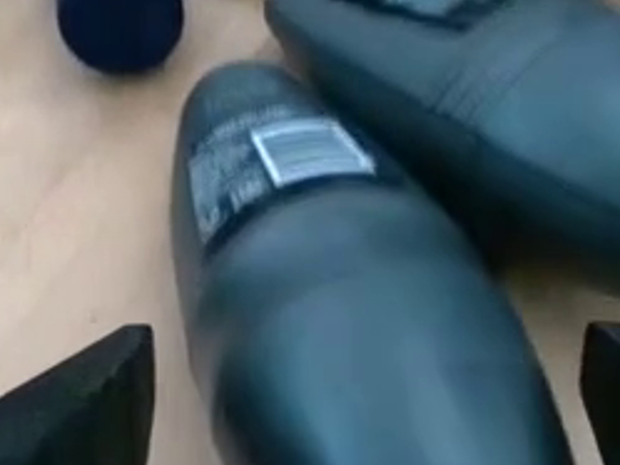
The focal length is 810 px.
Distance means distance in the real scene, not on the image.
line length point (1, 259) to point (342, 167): 3 in
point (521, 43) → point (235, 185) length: 2 in
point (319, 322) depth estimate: 4 in
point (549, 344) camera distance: 6 in
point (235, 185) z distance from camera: 5 in
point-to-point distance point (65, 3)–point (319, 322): 4 in
